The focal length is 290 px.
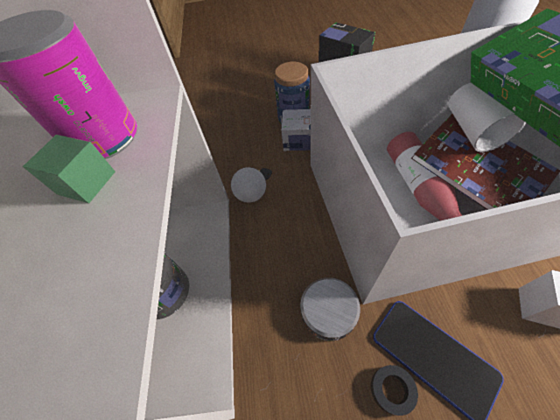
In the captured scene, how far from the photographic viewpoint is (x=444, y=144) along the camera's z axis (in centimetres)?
49.3

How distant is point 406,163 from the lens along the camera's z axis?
20.65 inches

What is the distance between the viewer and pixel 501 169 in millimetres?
468

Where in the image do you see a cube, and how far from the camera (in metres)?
(71, 168), 0.237 metres

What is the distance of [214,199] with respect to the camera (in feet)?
1.819

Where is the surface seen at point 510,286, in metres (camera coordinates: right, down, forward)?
(0.353, 0.117, 0.437)

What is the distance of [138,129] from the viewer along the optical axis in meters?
0.314

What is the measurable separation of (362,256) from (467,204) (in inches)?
10.82

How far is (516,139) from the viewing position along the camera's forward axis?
1.830 ft

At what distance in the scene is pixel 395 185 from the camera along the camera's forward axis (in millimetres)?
557

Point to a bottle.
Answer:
(423, 178)

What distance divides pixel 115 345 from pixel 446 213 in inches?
18.79

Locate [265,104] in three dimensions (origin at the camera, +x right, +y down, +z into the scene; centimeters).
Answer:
(-3.7, -27.1, 73.5)

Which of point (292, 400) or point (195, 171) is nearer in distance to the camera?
point (292, 400)

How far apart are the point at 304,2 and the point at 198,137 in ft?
3.038

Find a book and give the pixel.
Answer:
(485, 169)

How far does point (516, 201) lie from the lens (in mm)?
445

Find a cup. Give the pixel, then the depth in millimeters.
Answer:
[481, 115], 437 millimeters

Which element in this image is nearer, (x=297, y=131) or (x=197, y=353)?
(x=197, y=353)

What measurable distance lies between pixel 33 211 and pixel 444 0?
1.263m

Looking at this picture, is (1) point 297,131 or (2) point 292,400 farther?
(1) point 297,131
